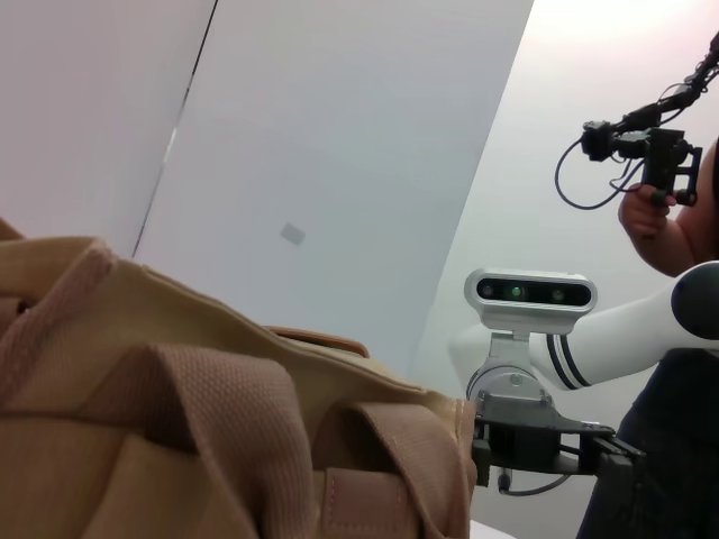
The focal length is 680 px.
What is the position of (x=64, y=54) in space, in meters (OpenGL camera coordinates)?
(-0.248, 0.188, -0.596)

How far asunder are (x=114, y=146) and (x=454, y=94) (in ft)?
1.21

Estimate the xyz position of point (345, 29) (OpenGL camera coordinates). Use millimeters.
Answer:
(-7, 271, -766)

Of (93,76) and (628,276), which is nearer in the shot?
(93,76)

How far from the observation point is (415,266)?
77.4cm

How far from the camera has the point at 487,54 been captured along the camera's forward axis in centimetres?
76.2

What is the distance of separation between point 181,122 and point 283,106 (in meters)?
0.12

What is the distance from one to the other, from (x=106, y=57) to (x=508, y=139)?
25.04 inches

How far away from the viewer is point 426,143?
76.9 cm

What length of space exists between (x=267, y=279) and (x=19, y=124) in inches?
12.02

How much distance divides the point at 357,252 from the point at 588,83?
530 millimetres

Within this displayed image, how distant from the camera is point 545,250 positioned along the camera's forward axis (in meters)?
1.07

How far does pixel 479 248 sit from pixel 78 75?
656 mm

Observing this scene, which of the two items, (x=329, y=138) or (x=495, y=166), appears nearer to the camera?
(x=329, y=138)

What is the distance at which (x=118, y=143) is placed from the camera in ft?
2.30

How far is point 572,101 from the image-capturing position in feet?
3.49

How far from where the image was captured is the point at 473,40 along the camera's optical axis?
29.95 inches

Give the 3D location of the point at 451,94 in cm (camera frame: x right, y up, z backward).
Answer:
(11.0, 19.8, -76.5)

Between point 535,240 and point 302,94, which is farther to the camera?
point 535,240

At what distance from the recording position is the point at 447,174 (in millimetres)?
770

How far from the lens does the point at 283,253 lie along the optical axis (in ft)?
2.57
